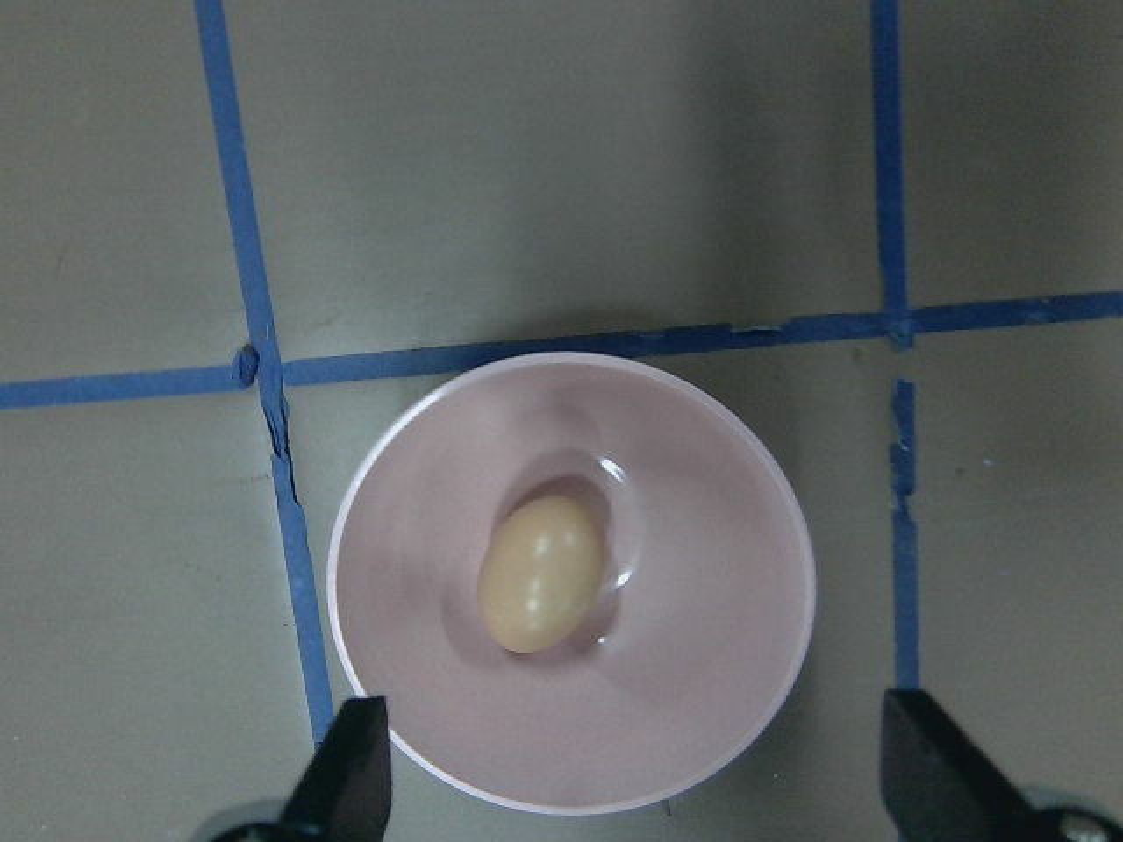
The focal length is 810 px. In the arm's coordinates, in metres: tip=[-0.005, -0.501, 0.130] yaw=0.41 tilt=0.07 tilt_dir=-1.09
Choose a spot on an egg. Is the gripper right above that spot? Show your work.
Egg: pixel (544, 562)
Going straight down, the gripper lands at: (601, 532)
Offset right in the image ≈ -0.019 m
Offset up in the image ≈ -0.006 m
Image right, in the arm's axes = (cos(yaw), sin(yaw)) = (cos(0.41), sin(0.41)) = (0.917, 0.399)
Image up, in the arm's axes = (-sin(yaw), cos(yaw)) = (-0.399, 0.917)
Move = offset right · image right + offset up · image up = -0.019 · (0.917, 0.399) + (-0.006) · (-0.399, 0.917) = (-0.015, -0.013) m
New position = tip + move = (-0.005, -0.501) + (-0.015, -0.013) = (-0.020, -0.514) m
Length of the move = √((-0.015)² + (-0.013)²) = 0.01985 m
Lined up (within 0.02 m)? 0.01985 < 0.02, so yes
